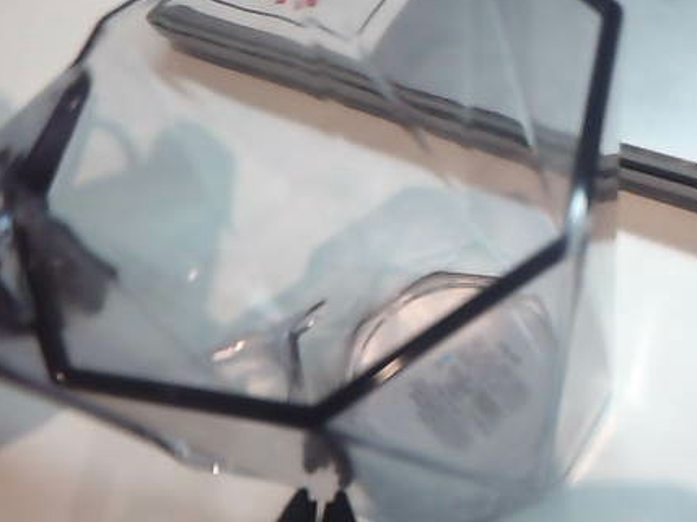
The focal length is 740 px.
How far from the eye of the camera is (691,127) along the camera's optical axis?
165 mm

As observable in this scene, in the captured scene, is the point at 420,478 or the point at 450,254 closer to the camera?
the point at 420,478

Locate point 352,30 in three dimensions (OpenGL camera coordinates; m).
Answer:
(0.001, 0.068, -0.217)

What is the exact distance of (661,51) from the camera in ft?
0.581

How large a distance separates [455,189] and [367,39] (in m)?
0.053

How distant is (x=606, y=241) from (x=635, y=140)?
0.085 ft

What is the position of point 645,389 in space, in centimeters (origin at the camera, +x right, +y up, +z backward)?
(6.5, -2.8, -16.1)

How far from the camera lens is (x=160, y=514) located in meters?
0.186

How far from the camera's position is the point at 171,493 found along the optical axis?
7.37 inches

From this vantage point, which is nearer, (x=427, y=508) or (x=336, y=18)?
(x=427, y=508)

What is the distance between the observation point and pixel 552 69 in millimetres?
186

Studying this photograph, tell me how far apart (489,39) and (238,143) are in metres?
0.085

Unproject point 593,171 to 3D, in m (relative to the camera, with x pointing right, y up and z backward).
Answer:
(0.061, 0.022, -0.180)

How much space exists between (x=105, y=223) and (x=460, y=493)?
0.443 feet

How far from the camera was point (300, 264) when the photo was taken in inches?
8.08

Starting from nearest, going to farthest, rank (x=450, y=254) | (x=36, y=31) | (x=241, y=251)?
(x=450, y=254) → (x=241, y=251) → (x=36, y=31)

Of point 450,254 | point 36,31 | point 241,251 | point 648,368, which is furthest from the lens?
point 36,31

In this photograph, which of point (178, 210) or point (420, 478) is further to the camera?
point (178, 210)

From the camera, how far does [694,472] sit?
15.0 centimetres

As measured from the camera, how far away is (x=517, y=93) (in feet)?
0.614

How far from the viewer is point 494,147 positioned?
195 mm

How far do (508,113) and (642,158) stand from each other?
1.42 inches

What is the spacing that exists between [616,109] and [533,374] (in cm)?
6.7
